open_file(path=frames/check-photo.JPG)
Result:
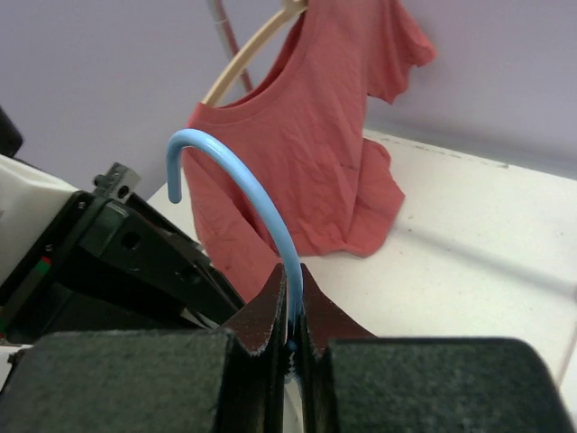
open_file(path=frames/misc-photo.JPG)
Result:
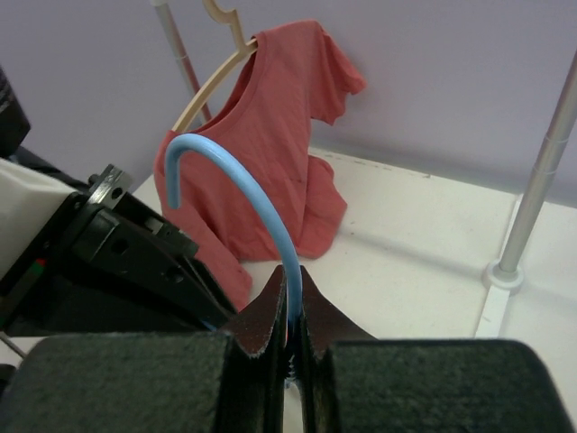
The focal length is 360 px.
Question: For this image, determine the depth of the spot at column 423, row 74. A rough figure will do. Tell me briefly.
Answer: The depth is 65 centimetres.

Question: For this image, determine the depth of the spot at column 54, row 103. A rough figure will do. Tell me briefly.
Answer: Close to 73 centimetres.

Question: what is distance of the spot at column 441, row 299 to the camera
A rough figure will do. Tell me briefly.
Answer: 59 centimetres.

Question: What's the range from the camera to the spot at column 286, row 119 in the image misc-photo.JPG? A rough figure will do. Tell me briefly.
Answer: Somewhere near 61 centimetres.

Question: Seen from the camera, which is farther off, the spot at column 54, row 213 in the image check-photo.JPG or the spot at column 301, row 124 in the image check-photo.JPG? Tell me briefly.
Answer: The spot at column 301, row 124 in the image check-photo.JPG.

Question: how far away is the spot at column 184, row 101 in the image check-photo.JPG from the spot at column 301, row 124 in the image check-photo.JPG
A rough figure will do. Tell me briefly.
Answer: About 50 centimetres, straight-line.

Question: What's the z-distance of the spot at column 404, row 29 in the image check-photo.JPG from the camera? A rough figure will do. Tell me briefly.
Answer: The spot at column 404, row 29 in the image check-photo.JPG sits about 57 centimetres away.

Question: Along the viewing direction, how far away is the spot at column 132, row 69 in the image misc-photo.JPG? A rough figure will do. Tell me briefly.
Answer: Estimated at 86 centimetres.

